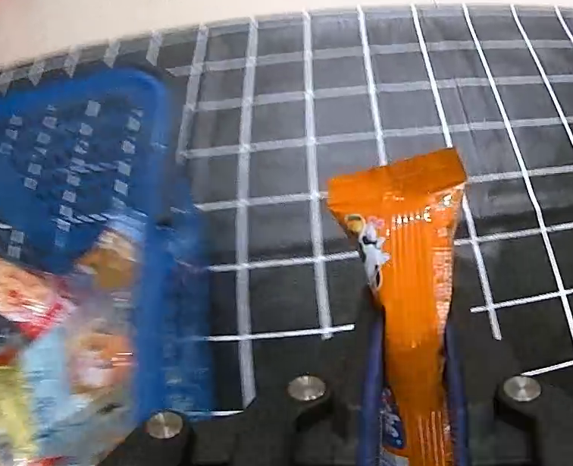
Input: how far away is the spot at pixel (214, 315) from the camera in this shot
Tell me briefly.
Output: From the lens, the spot at pixel (214, 315) is about 295 mm away.
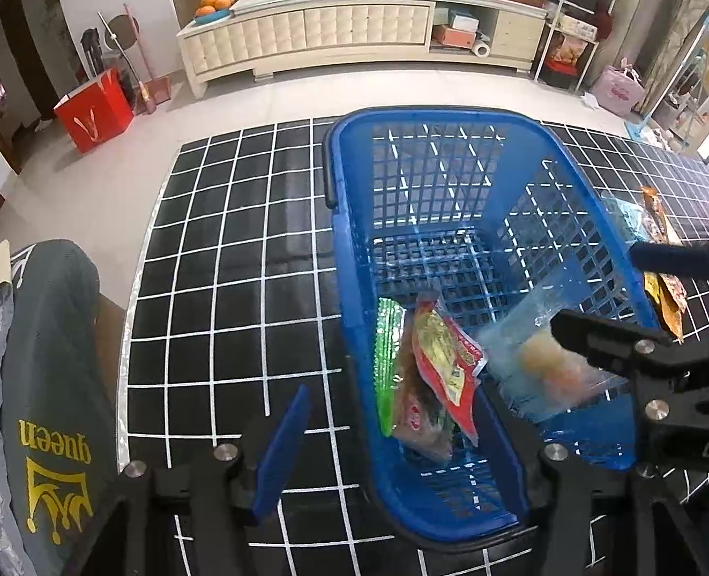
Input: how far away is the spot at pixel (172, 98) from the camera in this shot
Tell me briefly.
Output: From the lens, the spot at pixel (172, 98) is about 1356 mm away.
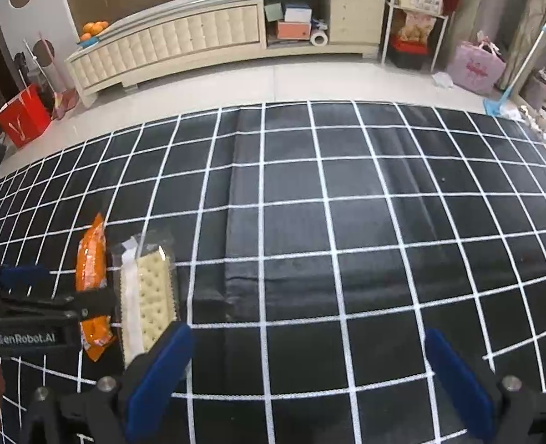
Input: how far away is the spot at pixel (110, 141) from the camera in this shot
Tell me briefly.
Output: From the lens, the spot at pixel (110, 141) is about 313 mm away.
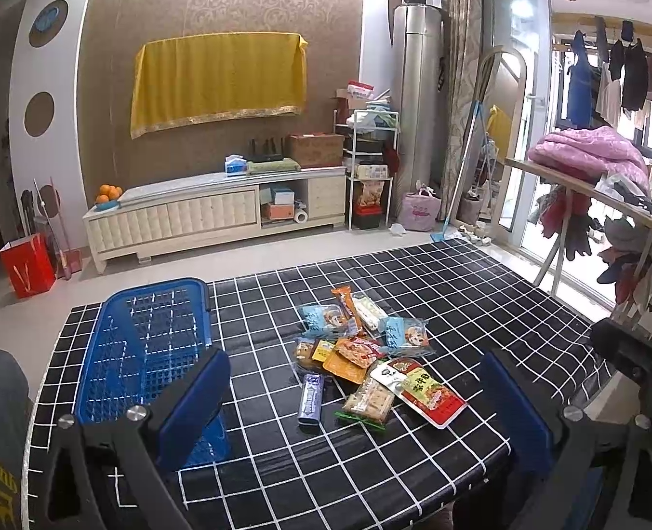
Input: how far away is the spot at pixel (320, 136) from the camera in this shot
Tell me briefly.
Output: From the lens, the spot at pixel (320, 136) is about 1797 mm away.
